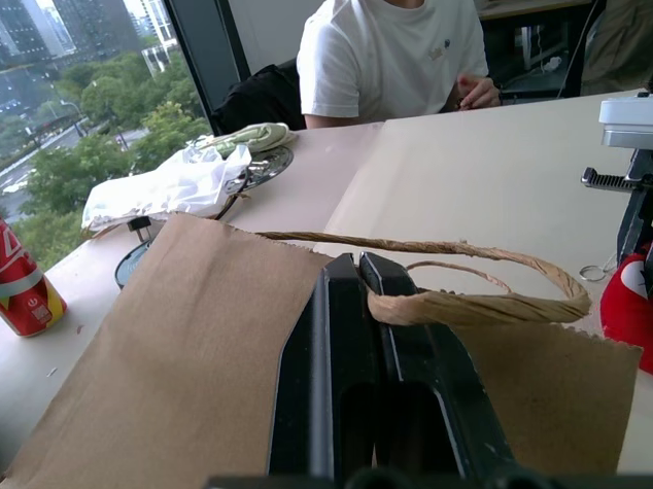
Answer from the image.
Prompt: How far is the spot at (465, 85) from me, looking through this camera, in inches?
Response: 36.5 inches

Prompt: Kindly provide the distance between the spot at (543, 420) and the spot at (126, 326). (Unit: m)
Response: 0.118 metres

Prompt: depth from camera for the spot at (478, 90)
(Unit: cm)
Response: 88.5 centimetres

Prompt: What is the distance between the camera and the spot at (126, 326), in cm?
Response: 12.9 centimetres

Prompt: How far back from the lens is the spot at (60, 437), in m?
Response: 0.118 metres

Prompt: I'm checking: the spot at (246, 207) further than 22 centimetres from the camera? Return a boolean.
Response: true

